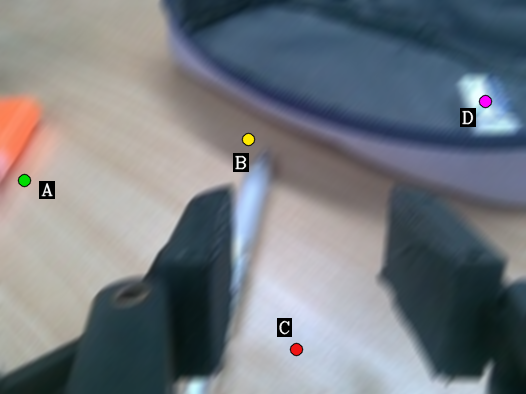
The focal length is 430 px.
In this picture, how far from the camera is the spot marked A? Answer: about 20.8cm
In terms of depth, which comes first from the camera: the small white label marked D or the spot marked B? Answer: the small white label marked D
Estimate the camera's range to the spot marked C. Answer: about 13.9cm
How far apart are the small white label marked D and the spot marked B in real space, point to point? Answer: about 10.8cm
